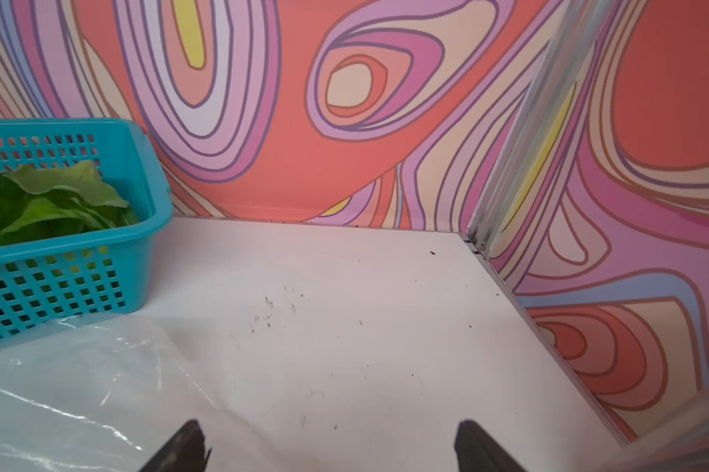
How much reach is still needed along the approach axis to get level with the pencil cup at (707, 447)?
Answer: Close to 4.5 cm.
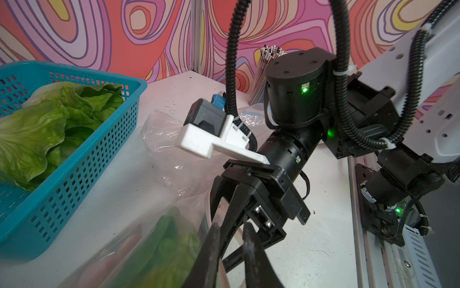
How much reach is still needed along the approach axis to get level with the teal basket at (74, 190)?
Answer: Close to 11.3 cm.
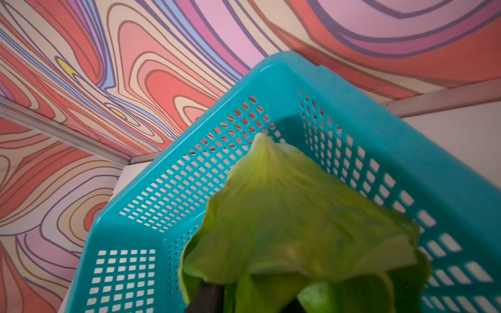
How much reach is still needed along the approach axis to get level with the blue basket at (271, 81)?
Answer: Close to 12.5 cm.
